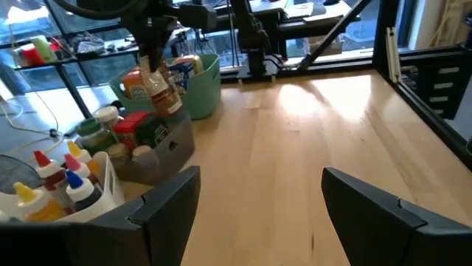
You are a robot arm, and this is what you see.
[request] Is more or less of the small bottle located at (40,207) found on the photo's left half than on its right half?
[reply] More
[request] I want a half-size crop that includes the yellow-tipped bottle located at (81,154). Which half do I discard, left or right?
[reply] Right
